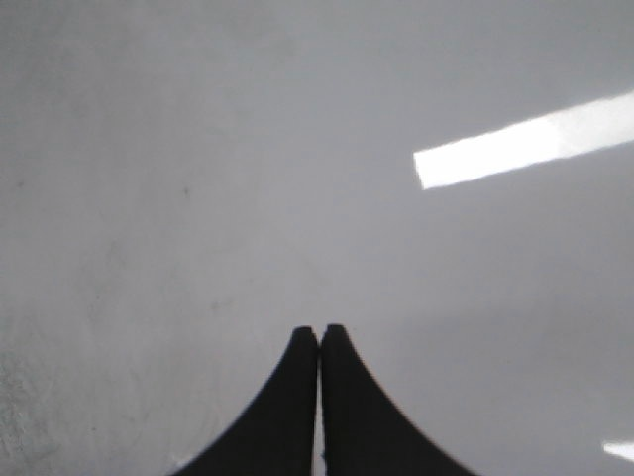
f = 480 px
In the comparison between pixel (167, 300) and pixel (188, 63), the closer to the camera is pixel (167, 300).
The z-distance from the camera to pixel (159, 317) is 283 mm.
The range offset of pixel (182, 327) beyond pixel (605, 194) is 74 mm.
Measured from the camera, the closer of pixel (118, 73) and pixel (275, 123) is pixel (275, 123).
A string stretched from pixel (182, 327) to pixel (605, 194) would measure 220 mm.
